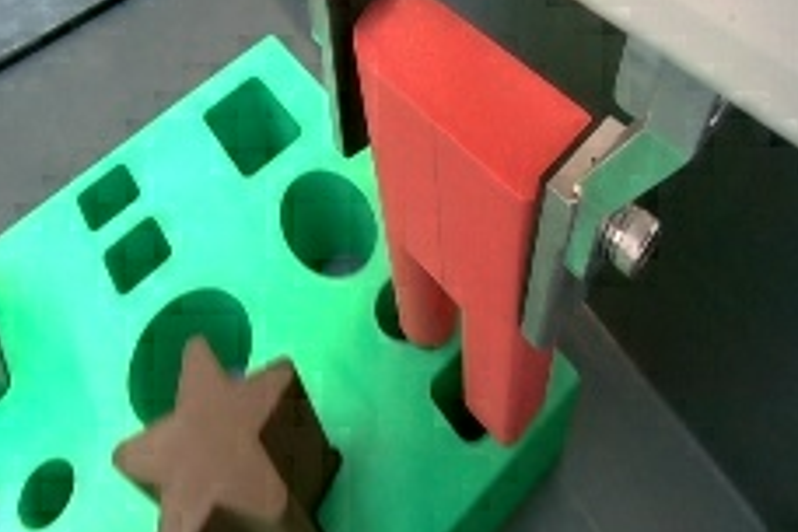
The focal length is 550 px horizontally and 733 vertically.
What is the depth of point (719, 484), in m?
0.228
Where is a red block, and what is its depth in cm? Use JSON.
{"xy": [467, 138], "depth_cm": 11.6}
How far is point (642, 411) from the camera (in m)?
0.245
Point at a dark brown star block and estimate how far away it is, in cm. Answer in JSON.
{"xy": [239, 470], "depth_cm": 14.9}
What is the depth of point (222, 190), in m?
0.263
